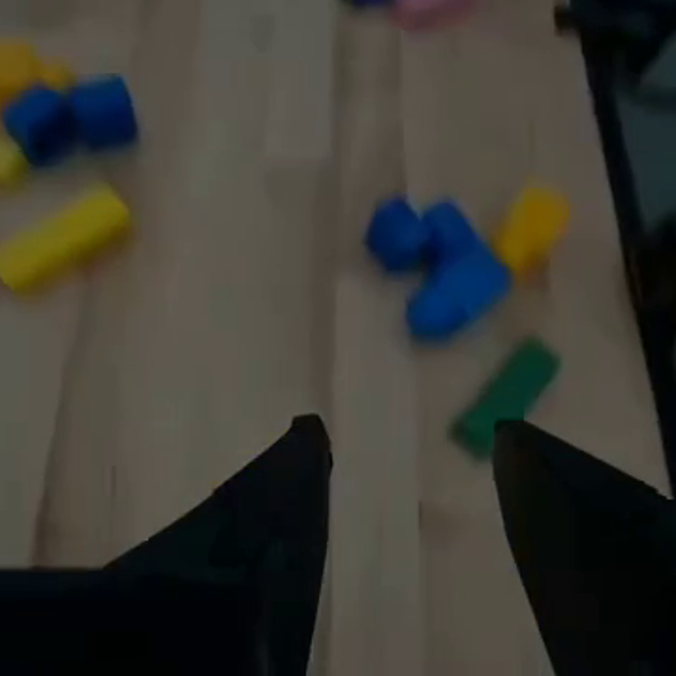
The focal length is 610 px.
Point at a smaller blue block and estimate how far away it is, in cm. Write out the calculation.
Location: (399, 233)
Opposite edges: (376, 210), (417, 263)
Apparent size = √((417 − 376)² + (263 − 210)²) = 67 px
Actual size ≈ 3.9 cm
Distance from the camera = focal length × actual size / apparent size = 610 × 3.9 / 67 = 35.5 cm
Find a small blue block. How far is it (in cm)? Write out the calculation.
Location: (102, 104)
Opposite edges: (76, 120), (132, 106)
Apparent size = √((132 − 76)² + (120 − 106)²) = 58 px
Actual size ≈ 3.2 cm
Distance from the camera = focal length × actual size / apparent size = 610 × 3.2 / 58 = 33.7 cm
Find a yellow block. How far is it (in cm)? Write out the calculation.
Location: (51, 246)
Opposite edges: (47, 218), (73, 264)
Apparent size = √((73 − 47)² + (264 − 218)²) = 53 px
Actual size ≈ 2.8 cm
Distance from the camera = focal length × actual size / apparent size = 610 × 2.8 / 53 = 32.2 cm
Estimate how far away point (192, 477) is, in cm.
30.3
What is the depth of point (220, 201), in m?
0.367
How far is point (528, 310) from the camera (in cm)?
37.8
